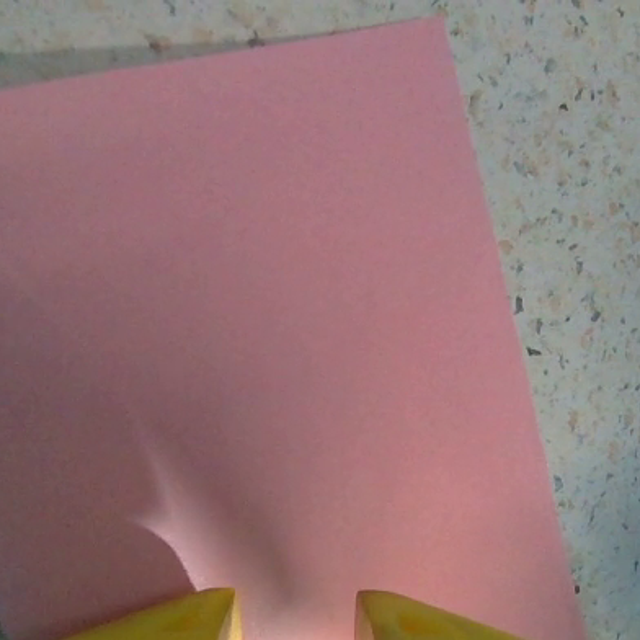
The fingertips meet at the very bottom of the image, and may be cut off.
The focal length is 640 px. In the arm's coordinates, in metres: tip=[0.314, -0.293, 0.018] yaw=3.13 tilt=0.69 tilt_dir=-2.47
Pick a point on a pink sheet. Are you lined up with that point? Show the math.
Pink sheet: pixel (177, 317)
Spot straight below the gripper: (273, 609)
Error right in the image ≈ -0.016 m
Error up in the image ≈ 0.045 m
Image right, in the arm's axes = (cos(yaw), sin(yaw)) = (cos(3.13), sin(3.13)) = (-1.000, 0.012)
Image up, in the arm's axes = (-sin(yaw), cos(yaw)) = (-0.012, -1.000)
Move = error right * image right + error up * image up = -0.016 * (-1.000, 0.012) + 0.045 * (-0.012, -1.000) = (0.015, -0.045) m
New position = tip + move = (0.314, -0.293) + (0.015, -0.045) = (0.329, -0.338) m
Distance to move = sqrt(0.015^2 + (-0.045)^2) = 0.047 m
Lined up (within 0.02 m)? 0.047 >= 0.02, so no
